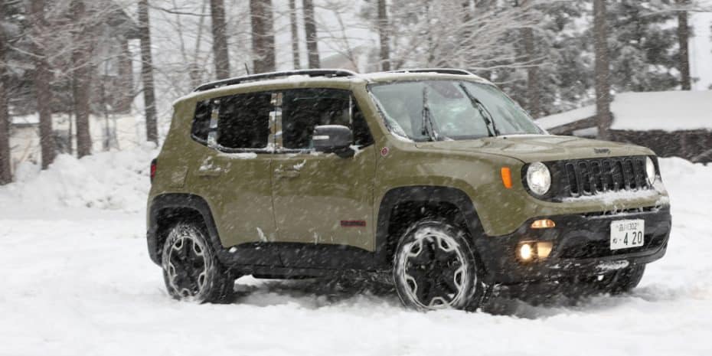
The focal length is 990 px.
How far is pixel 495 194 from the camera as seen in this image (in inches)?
248

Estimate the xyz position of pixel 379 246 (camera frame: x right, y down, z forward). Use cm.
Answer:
(17, 49, 700)

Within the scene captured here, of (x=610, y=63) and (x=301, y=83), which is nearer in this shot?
(x=301, y=83)

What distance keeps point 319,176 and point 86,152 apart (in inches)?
806

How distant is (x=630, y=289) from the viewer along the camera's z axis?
24.9 feet

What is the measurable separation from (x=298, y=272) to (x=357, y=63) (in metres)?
13.0

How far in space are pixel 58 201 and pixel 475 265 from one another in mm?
16839

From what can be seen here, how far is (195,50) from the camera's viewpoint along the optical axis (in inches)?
883

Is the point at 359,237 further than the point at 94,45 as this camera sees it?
No

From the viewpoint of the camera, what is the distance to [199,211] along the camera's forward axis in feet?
27.3

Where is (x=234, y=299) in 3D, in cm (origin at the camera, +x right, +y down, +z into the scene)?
(-105, 106, 859)

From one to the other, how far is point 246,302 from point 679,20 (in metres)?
28.9

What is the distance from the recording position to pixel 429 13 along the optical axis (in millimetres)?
19391

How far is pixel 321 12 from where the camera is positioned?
67.8 feet

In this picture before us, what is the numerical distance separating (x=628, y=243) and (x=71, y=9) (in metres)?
21.2

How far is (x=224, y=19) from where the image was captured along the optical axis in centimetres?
2156

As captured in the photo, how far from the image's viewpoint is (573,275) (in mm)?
6496

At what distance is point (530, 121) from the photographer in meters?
7.95

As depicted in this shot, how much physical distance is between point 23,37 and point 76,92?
2058mm

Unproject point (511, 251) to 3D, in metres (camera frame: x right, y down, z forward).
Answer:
(0.99, 0.47, 6.30)

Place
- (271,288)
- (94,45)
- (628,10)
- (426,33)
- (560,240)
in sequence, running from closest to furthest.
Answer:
(560,240)
(271,288)
(426,33)
(94,45)
(628,10)

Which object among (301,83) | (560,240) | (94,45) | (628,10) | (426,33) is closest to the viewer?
(560,240)
